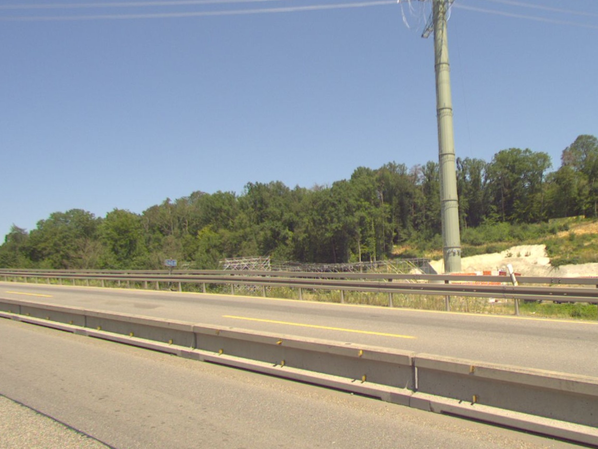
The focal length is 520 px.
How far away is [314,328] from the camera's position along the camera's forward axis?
10.9m

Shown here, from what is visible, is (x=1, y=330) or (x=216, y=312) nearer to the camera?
(x=1, y=330)

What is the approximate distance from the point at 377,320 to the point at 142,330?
5.25 m

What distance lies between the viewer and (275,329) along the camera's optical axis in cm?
1104

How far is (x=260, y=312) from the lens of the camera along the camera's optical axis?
47.1 feet

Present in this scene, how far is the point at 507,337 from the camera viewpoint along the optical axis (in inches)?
350

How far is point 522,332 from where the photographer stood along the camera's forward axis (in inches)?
369

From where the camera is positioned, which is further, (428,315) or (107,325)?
(428,315)

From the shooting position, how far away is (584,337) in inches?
334

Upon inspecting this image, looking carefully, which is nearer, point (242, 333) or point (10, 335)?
point (242, 333)

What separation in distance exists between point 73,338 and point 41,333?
55.0 inches

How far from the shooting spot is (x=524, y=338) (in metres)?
8.71

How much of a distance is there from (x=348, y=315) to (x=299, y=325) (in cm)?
200

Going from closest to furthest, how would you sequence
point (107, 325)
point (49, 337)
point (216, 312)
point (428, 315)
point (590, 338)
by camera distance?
point (590, 338)
point (107, 325)
point (49, 337)
point (428, 315)
point (216, 312)

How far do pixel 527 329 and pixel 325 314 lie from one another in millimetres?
5430

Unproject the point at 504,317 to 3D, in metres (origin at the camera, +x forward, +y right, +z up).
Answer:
(11.58, 4.78, -2.09)

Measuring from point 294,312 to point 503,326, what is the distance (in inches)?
235

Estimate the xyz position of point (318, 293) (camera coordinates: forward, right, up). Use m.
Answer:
(20.42, 0.82, -2.64)

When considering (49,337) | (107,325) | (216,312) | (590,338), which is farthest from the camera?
(216,312)

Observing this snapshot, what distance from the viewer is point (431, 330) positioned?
33.3ft

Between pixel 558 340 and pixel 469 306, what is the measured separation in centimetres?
627

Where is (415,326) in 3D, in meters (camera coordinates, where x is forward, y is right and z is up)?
(10.69, 2.46, -2.07)

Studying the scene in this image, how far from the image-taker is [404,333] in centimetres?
984
